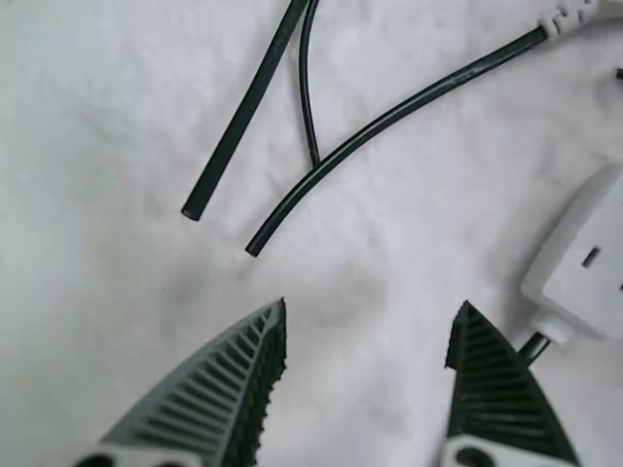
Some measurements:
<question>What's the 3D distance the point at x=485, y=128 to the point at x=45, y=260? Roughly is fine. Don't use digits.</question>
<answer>eighteen centimetres</answer>
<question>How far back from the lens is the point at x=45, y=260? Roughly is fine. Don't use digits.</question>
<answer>eighteen centimetres</answer>
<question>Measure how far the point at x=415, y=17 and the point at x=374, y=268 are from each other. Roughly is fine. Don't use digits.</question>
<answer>nine centimetres</answer>
